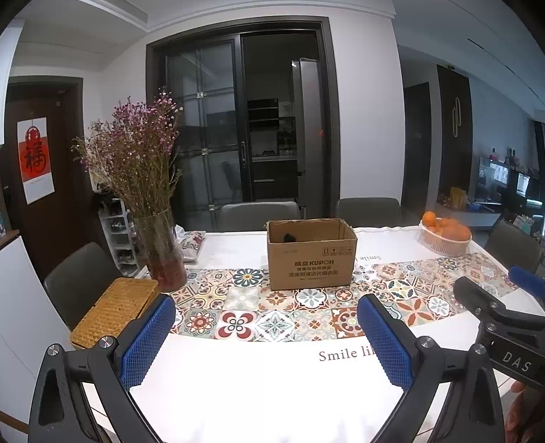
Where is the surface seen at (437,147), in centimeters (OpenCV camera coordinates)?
(224.9, -104.2, 226.9)

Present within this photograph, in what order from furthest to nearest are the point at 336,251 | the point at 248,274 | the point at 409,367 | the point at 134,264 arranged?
the point at 134,264 > the point at 248,274 > the point at 336,251 > the point at 409,367

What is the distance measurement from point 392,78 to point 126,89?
7.434 feet

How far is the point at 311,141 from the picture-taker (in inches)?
71.16

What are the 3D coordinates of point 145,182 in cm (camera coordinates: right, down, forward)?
(-30.7, -9.8, 46.8)

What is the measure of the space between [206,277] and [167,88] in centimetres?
174.5

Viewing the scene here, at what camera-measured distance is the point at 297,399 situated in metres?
0.293

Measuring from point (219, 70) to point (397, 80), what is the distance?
4.777 ft

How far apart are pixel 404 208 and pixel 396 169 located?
83.38 inches

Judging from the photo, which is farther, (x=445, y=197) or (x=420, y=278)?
(x=445, y=197)

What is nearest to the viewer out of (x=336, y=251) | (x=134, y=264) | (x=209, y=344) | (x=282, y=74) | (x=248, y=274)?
(x=209, y=344)

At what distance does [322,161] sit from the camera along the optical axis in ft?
6.101

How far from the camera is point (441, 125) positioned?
82.06 inches

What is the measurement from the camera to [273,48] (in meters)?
2.711

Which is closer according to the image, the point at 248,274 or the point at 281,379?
the point at 281,379

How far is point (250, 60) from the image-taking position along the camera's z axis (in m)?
2.890

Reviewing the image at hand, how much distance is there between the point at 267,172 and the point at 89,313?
3381 mm

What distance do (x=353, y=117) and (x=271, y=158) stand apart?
211.6 centimetres

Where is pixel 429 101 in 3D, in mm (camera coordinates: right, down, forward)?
(2218, -1722, 2173)

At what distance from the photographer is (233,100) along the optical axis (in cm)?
157.4

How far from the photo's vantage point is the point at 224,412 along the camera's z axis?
10.48 inches

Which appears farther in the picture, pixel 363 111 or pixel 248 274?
pixel 363 111

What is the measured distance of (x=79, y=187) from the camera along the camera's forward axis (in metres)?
1.321
